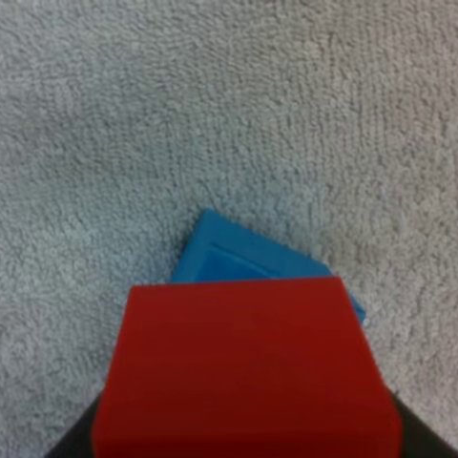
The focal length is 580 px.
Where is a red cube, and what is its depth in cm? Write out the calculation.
Location: (253, 369)
Endpoints: (111, 367), (376, 367)
Size in pixels = 376 − 111 = 265 px
Physical size ≈ 4.5 cm
Depth = focal length × physical size ÷ size in pixels = 580 × 4.5 ÷ 265 = 9.8 cm
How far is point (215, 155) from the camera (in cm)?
15.4
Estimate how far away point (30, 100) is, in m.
0.146
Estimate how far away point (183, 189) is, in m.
0.157
